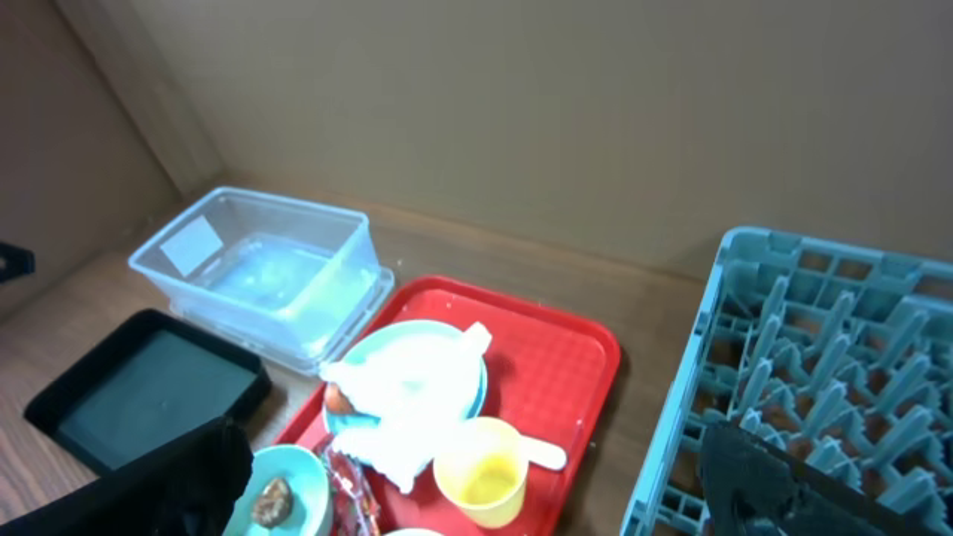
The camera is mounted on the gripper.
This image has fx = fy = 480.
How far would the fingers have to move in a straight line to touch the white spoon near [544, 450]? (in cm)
39.9
